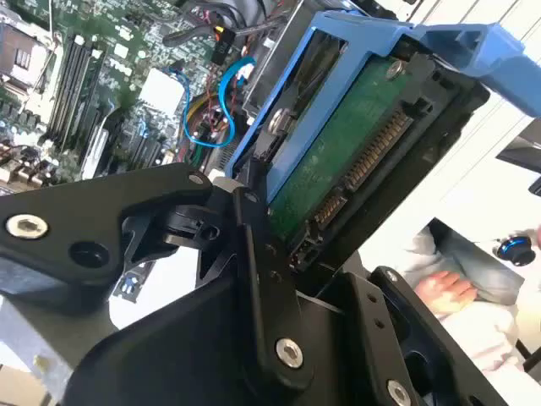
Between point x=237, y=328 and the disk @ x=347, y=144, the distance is 2.5 in.
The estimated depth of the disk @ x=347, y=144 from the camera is 4.1 in.
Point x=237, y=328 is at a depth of 2.9 in.
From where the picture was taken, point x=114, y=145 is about 17.7 in away.
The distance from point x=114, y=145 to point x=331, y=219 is 16.6 in.
